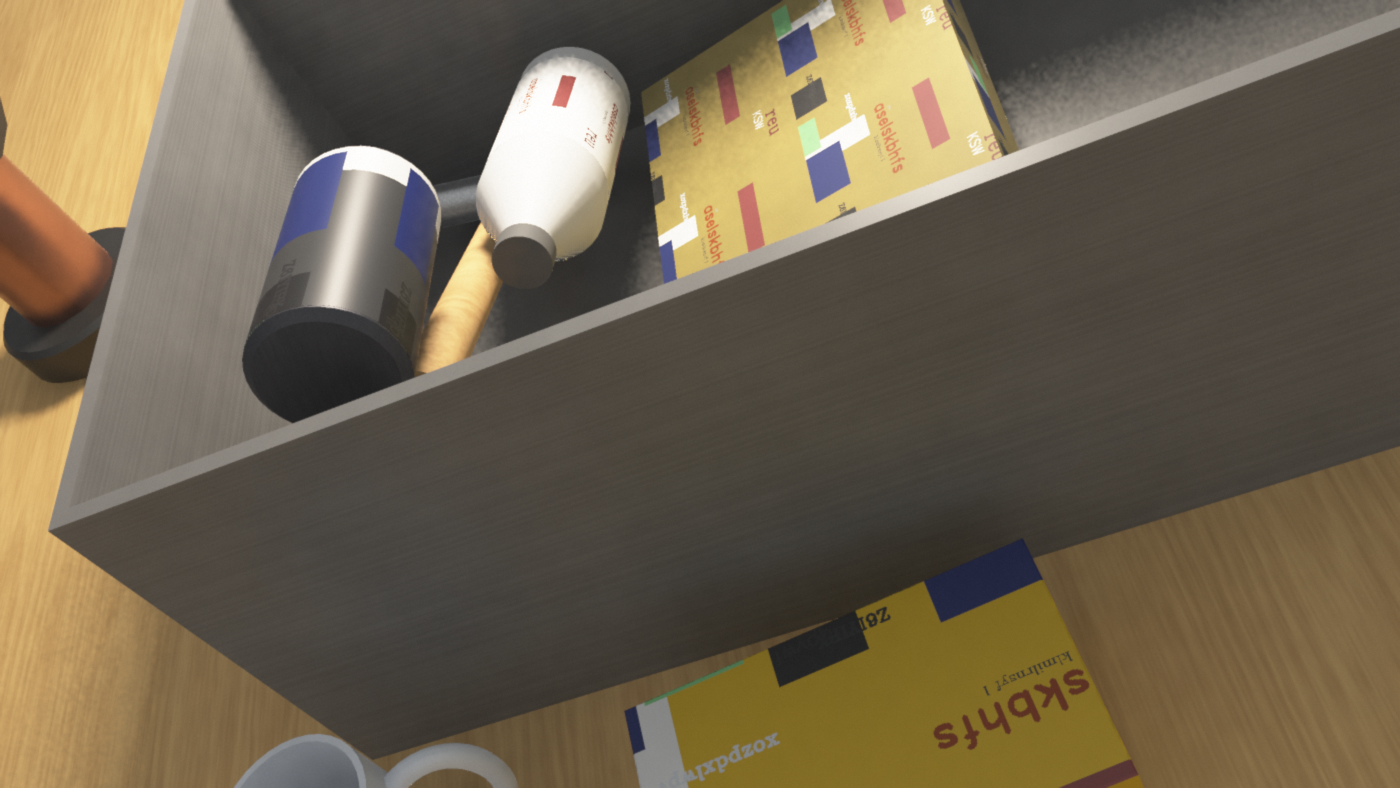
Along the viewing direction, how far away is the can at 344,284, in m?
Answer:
0.536
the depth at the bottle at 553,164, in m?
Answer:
0.697
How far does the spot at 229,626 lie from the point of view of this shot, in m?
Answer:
0.579
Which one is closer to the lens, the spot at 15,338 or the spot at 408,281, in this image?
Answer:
spot at 408,281
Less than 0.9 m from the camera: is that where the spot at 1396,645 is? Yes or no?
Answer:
Yes.
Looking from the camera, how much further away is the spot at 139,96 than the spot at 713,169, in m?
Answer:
0.463
